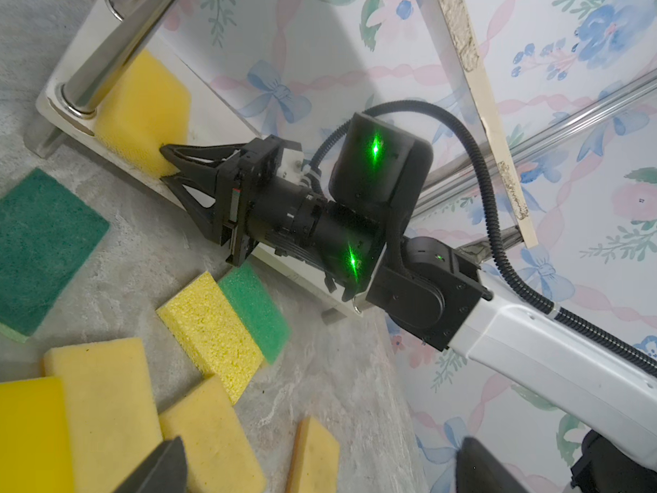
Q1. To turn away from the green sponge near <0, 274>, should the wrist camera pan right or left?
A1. right

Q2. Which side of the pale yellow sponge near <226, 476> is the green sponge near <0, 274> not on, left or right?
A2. right

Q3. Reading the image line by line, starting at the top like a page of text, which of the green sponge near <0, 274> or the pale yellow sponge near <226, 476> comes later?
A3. the pale yellow sponge

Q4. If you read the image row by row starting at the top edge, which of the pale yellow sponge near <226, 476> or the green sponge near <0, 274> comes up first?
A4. the green sponge

